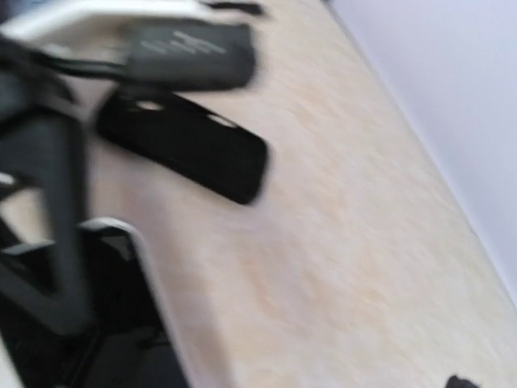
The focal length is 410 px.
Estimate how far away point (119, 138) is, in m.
0.31
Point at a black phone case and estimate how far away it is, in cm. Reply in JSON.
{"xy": [166, 128], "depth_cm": 34.0}
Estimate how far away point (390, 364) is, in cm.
31.6
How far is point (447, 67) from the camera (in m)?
0.53
